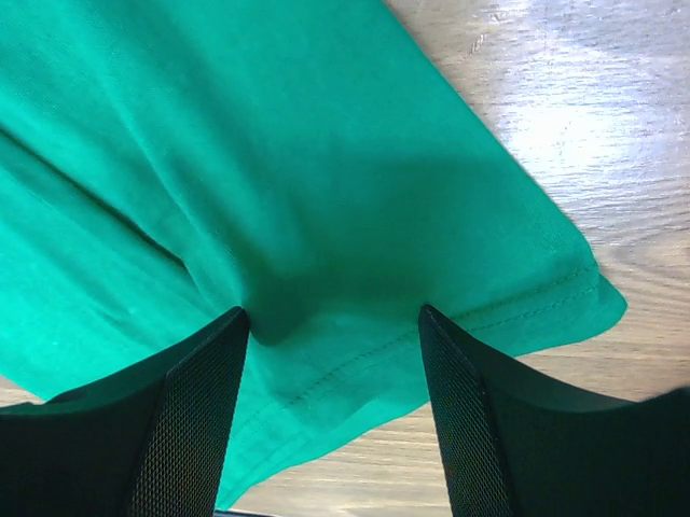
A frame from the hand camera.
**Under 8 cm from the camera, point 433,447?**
no

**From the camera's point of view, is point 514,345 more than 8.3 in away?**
no

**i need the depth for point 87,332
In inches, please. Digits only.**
7.0

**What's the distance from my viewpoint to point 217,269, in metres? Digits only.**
0.147

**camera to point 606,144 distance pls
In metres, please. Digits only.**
0.112

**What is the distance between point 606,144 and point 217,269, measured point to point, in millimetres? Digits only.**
125

